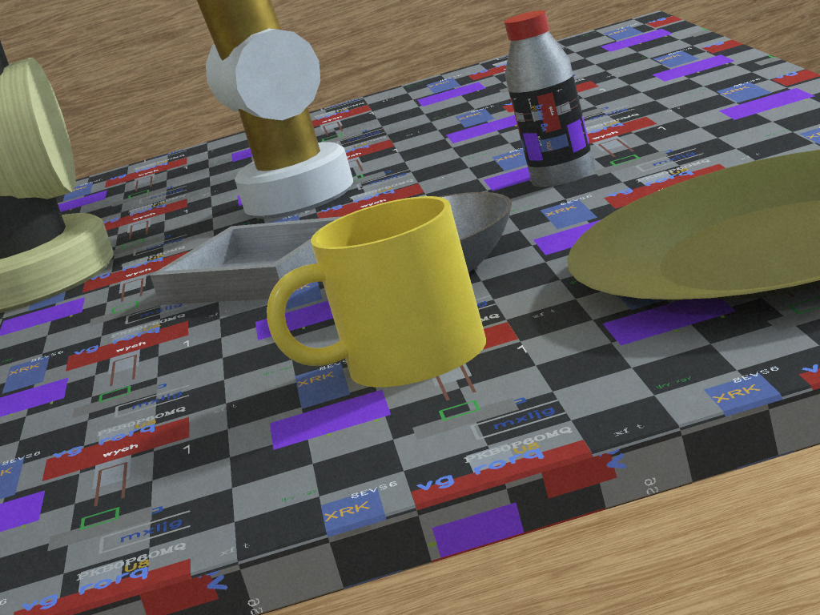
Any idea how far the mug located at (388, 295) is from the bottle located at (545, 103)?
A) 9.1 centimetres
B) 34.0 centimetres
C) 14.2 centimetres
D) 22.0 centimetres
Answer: B) 34.0 centimetres
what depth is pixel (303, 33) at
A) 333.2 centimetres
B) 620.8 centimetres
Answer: A) 333.2 centimetres
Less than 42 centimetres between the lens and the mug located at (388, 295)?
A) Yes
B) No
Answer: B) No
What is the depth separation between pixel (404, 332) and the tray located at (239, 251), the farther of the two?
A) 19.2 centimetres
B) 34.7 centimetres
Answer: B) 34.7 centimetres
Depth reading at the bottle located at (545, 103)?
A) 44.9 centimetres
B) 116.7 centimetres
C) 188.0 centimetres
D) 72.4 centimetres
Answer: B) 116.7 centimetres
